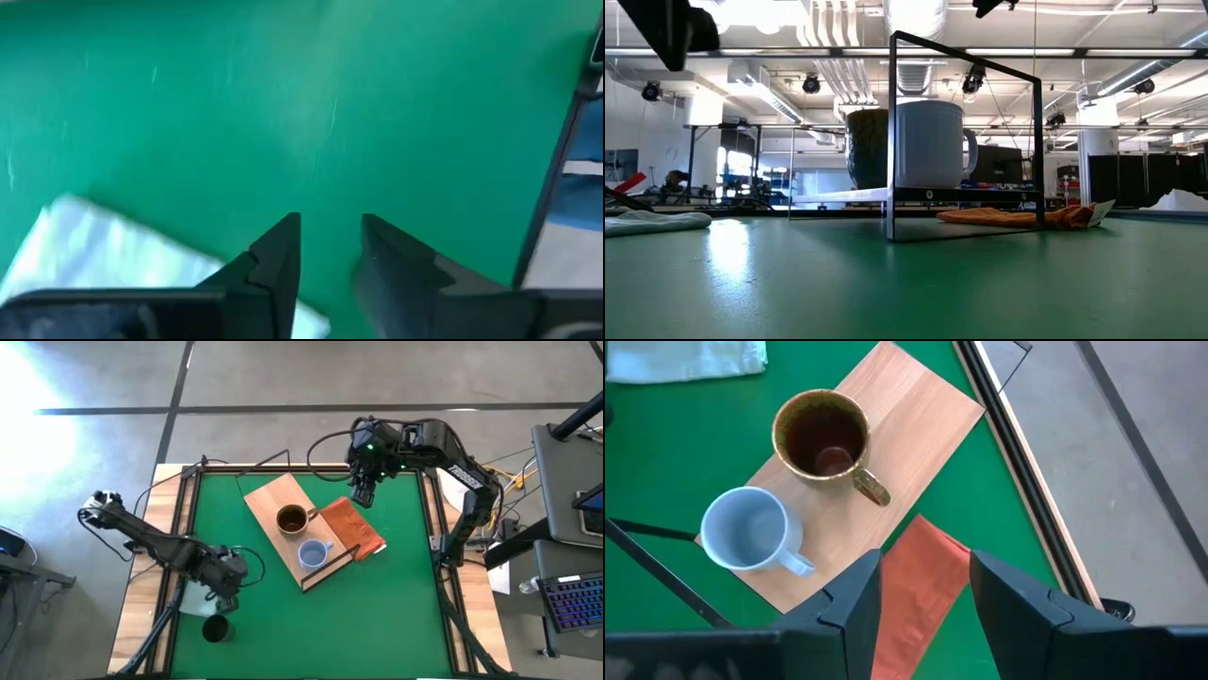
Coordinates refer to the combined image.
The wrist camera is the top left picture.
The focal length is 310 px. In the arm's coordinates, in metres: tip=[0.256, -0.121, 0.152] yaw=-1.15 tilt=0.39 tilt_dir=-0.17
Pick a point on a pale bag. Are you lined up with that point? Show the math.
Pale bag: at (90, 253)
Going straight down, the gripper lands at: (271, 188)
Gap right in the image ≈ -0.156 m
Gap up in the image ≈ -0.052 m
Image right, in the arm's axes = (cos(yaw), sin(yaw)) = (cos(-1.15), sin(-1.15)) = (0.408, -0.913)
Image up, in the arm's axes = (-sin(yaw), cos(yaw)) = (0.913, 0.408)
Move = gap right · image right + gap up · image up = -0.156 · (0.408, -0.913) + (-0.052) · (0.913, 0.408) = (-0.111, 0.121) m
New position = tip + move = (0.256, -0.121) + (-0.111, 0.121) = (0.145, 0.000) m
Length of the move = √((-0.111)² + 0.121²) = 0.164 m
Lined up (within 0.02 m)? 0.164 ≥ 0.02, so no
